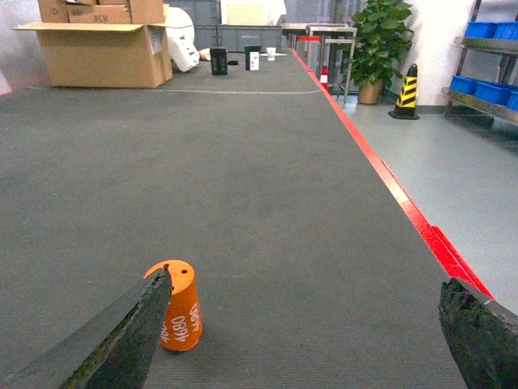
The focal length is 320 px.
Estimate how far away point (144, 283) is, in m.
0.09
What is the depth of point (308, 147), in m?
0.81
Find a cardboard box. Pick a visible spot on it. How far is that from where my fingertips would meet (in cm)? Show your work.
Where the fingertips would meet: at (293, 275), depth ≈ 10.1 cm
Cardboard box: at (79, 14), depth ≈ 131.0 cm
Forward = object depth - fingertip depth = 131.0 - 10.1 = 120.9 cm
Right of the fingertips ≈ -76.4 cm
Down from the fingertips ≈ -79.4 cm
Straight-line distance = √(forward² + right² + down²) = √(120.9² + (-76.4)² + (-79.4)²) = 163.6 cm
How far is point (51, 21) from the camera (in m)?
1.33
